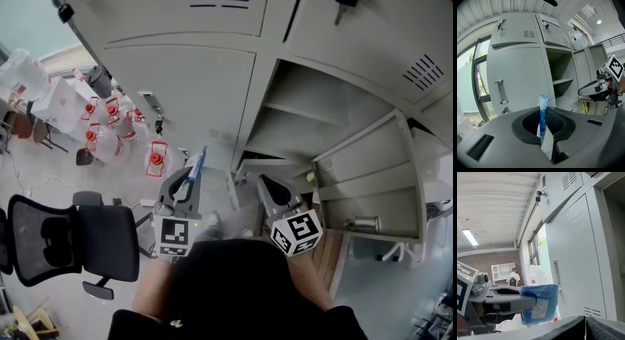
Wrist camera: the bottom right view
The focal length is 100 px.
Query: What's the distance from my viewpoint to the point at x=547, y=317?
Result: About 22.8 cm
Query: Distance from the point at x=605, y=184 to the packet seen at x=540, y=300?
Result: About 31.9 cm
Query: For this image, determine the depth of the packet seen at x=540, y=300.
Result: About 21.9 cm
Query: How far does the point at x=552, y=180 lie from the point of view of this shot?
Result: About 39.7 cm
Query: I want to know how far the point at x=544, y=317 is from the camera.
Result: About 22.7 cm
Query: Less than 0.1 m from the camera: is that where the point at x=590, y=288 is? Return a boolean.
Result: False
